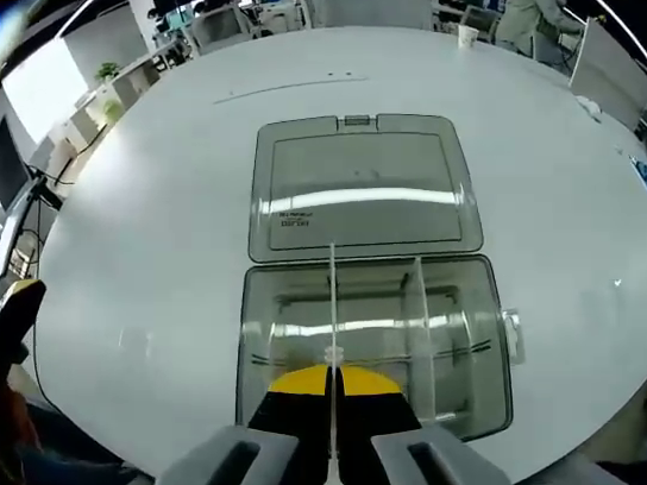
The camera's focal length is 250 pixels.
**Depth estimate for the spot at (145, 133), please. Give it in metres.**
around 0.411 metres

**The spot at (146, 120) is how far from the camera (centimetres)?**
around 45.7 centimetres

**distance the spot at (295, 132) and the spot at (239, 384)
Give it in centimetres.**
around 18.6 centimetres

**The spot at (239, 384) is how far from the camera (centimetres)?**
around 12.0 centimetres

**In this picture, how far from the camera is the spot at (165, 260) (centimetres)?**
around 22.6 centimetres

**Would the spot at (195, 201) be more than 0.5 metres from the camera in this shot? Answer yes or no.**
no

